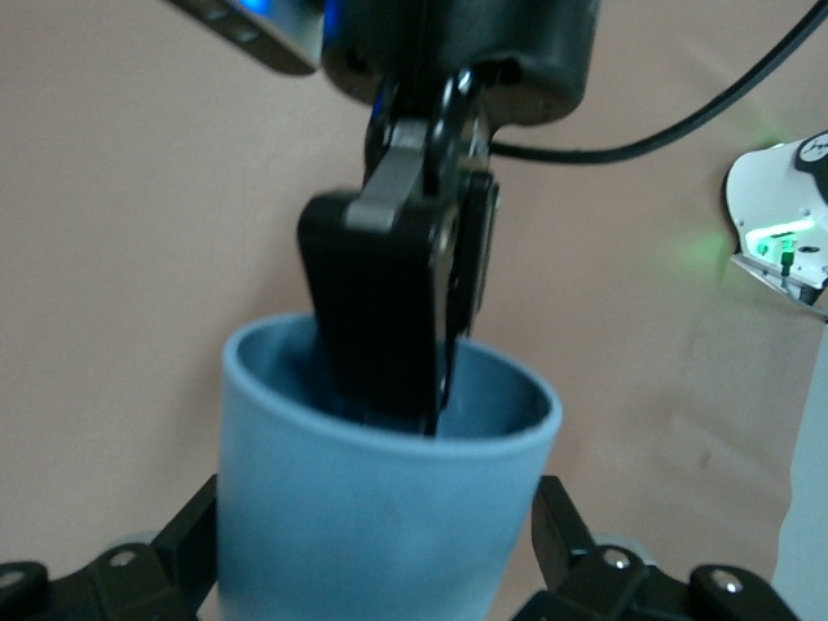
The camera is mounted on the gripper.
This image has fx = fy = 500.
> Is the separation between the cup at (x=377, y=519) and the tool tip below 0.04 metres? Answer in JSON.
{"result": false}
